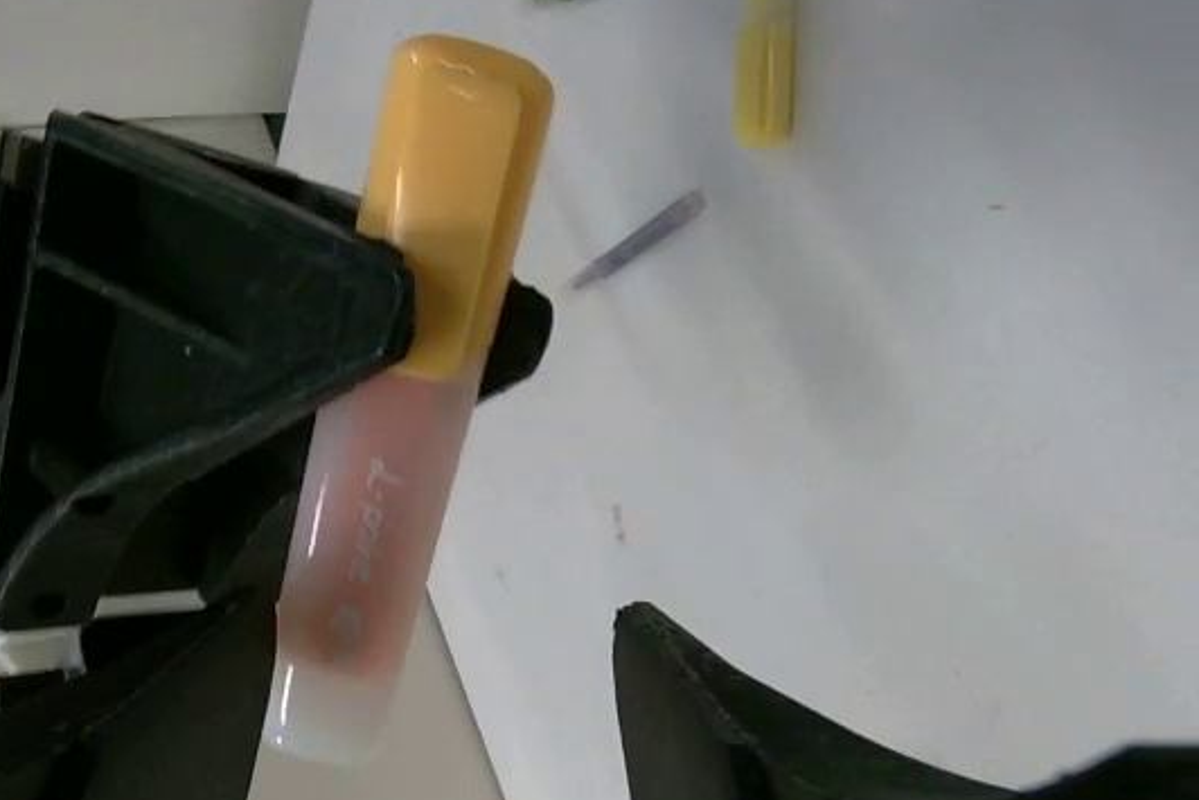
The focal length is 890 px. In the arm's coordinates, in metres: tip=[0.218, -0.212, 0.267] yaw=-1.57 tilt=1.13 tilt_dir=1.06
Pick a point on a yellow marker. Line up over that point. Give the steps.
Yellow marker: at (765, 46)
Going straight down, the gripper lands at: (442, 616)
Offset right in the picture: about -0.192 m (as if seen from straight overhead; perspective puts the point's pixel right of the landing spot)
Offset up in the picture: about 0.105 m
Picture right, in the arm's axes = (cos(yaw), sin(yaw)) = (cos(-1.57), sin(-1.57)) = (0.001, -1.000)
Picture up, in the arm's axes = (-sin(yaw), cos(yaw)) = (1.000, 0.001)
Move = offset right * picture right + offset up * picture up = -0.192 * (0.001, -1.000) + 0.105 * (1.000, 0.001) = (0.105, 0.192) m
Target = tip + move = (0.218, -0.212) + (0.105, 0.192) = (0.323, -0.020) m
Distance to move = sqrt(0.105^2 + 0.192^2) = 0.219 m
Lined up before moving (within 0.02 m)? 0.219 >= 0.02, so no
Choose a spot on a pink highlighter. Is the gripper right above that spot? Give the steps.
Pink highlighter: at (465, 104)
Going straight down, the gripper lands at: (442, 616)
Offset right in the picture: about 0.000 m
Offset up in the picture: about 0.079 m
Picture right, in the arm's axes = (cos(yaw), sin(yaw)) = (cos(-1.57), sin(-1.57)) = (0.001, -1.000)
Picture up, in the arm's axes = (-sin(yaw), cos(yaw)) = (1.000, 0.001)
Move = offset right * picture right + offset up * picture up = 0.000 * (0.001, -1.000) + 0.079 * (1.000, 0.001) = (0.079, 0.000) m
Target = tip + move = (0.218, -0.212) + (0.079, 0.000) = (0.297, -0.212) m
Distance to move = sqrt(0.079^2 + 0.000^2) = 0.079 m
Lined up (within 0.02 m)? 0.079 >= 0.02, so no
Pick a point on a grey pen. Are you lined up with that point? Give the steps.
Grey pen: at (686, 210)
Going straight down, the gripper lands at: (442, 616)
Offset right in the picture: about -0.232 m (as if seen from straight overhead; perspective puts the point's pixel right of the landing spot)
Offset up in the picture: about 0.036 m
Picture right, in the arm's axes = (cos(yaw), sin(yaw)) = (cos(-1.57), sin(-1.57)) = (0.001, -1.000)
Picture up, in the arm's axes = (-sin(yaw), cos(yaw)) = (1.000, 0.001)
Move = offset right * picture right + offset up * picture up = -0.232 * (0.001, -1.000) + 0.036 * (1.000, 0.001) = (0.036, 0.232) m
Target = tip + move = (0.218, -0.212) + (0.036, 0.232) = (0.254, 0.020) m
Distance to move = sqrt(0.036^2 + 0.232^2) = 0.235 m
Lined up (within 0.02 m)? 0.235 >= 0.02, so no
